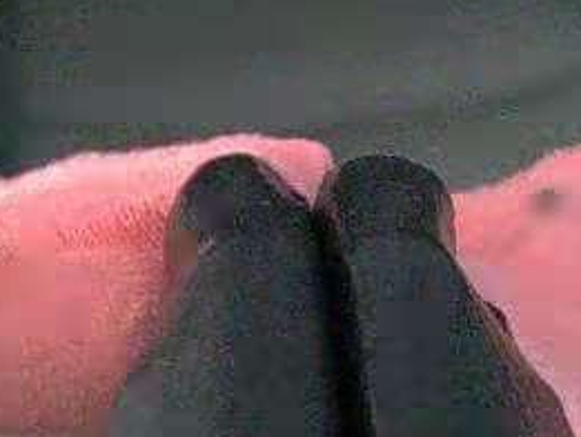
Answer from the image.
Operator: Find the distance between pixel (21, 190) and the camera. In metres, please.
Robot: 0.112m
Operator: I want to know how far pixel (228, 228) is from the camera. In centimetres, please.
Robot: 8.0cm
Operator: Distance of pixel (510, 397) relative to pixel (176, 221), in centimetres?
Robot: 3.7cm
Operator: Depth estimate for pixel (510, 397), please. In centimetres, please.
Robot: 6.4cm
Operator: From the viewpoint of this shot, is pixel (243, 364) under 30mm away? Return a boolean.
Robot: false
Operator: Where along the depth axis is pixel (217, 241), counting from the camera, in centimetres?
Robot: 7.8cm
